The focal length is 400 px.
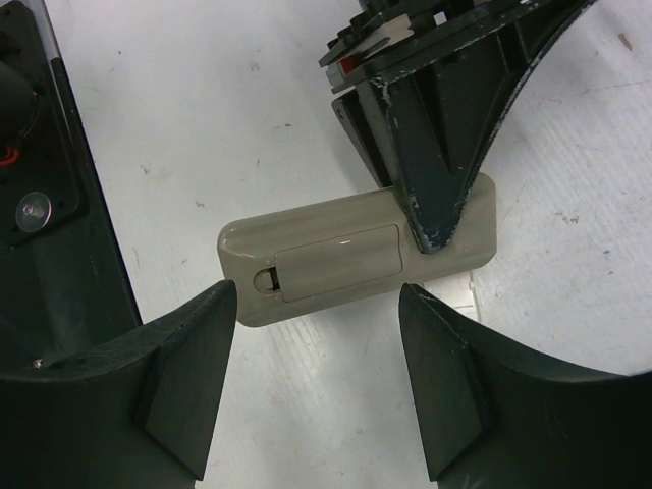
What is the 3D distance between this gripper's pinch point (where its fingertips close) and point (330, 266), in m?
0.03

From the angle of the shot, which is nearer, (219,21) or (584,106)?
(584,106)

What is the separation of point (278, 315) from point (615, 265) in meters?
0.18

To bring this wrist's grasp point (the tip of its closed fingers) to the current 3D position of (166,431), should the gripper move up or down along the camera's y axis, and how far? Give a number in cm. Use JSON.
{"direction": "down", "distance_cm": 2.1}

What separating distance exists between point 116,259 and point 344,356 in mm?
170

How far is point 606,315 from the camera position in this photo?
0.21 meters

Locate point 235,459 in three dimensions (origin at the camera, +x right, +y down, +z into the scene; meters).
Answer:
(-0.052, 0.129, 0.236)

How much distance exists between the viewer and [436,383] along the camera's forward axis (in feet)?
0.34

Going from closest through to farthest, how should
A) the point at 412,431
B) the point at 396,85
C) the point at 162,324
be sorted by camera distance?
the point at 162,324 → the point at 396,85 → the point at 412,431

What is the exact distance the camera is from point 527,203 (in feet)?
0.75

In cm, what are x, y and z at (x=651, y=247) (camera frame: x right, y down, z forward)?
(17.6, 0.2, 21.3)

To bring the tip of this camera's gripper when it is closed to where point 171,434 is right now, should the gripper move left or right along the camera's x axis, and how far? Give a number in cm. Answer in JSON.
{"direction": "left", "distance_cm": 3.1}

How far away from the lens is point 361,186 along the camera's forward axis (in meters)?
0.25

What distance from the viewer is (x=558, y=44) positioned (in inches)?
9.52

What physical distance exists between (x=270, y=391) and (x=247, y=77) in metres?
0.21

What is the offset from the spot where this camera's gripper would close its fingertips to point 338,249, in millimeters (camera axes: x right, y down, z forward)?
(9, -16, 22)

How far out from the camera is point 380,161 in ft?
0.63

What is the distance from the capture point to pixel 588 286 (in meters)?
0.21

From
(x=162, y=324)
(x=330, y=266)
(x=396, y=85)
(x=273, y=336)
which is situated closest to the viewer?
(x=162, y=324)

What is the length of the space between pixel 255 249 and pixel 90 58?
261mm

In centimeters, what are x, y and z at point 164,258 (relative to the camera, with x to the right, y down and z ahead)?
(-10.7, 1.0, 26.9)

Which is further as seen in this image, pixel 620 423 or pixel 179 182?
pixel 179 182

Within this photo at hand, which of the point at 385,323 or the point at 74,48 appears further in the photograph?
the point at 74,48

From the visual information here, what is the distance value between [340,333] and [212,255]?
0.321 ft

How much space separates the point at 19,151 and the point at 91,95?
0.219 feet

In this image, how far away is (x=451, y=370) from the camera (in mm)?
92

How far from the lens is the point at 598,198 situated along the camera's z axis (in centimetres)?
22.2
